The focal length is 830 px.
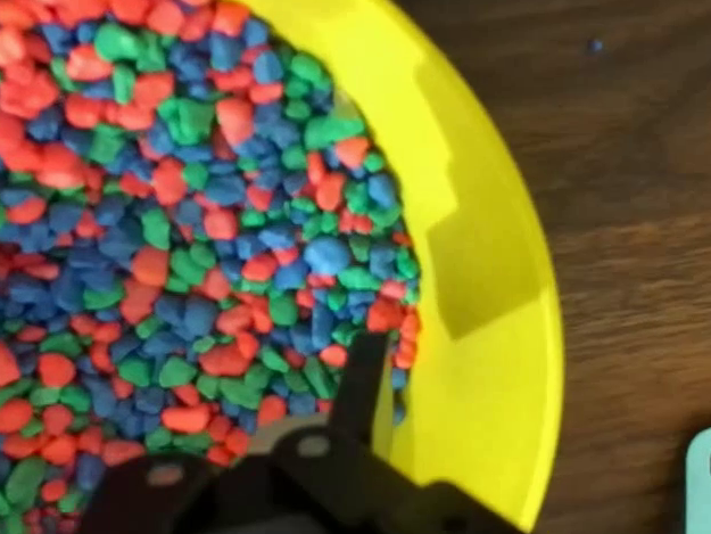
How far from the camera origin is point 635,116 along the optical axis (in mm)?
202

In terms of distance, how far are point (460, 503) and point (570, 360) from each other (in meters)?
0.134

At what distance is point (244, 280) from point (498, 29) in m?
0.082

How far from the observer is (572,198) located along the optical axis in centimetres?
20.7

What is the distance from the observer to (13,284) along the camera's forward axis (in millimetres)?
180

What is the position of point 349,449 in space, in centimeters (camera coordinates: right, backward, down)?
(-0.1, -11.6, 2.5)

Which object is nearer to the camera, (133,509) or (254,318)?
(133,509)

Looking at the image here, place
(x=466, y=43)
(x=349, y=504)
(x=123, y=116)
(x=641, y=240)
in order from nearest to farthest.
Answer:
(x=349, y=504)
(x=123, y=116)
(x=466, y=43)
(x=641, y=240)

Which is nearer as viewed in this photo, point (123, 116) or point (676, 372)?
point (123, 116)

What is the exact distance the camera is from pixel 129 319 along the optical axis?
18.6 centimetres

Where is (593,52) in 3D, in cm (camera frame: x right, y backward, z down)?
(5.7, -19.5, -5.2)

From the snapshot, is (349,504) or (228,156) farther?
(228,156)

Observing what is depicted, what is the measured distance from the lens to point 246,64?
0.552ft

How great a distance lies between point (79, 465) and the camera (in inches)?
7.74

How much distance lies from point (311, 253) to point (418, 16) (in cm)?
5.9

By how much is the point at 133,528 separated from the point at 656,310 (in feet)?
0.529

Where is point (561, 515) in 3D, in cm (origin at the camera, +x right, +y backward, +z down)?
(5.9, -23.6, 7.2)

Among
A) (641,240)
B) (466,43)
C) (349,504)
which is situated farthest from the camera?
(641,240)

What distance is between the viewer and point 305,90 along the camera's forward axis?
6.77 inches

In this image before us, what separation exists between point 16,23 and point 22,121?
0.019 meters

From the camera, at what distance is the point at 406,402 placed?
0.670 feet

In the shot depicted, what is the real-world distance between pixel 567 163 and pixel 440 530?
0.435 feet

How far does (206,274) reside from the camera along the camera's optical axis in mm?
187
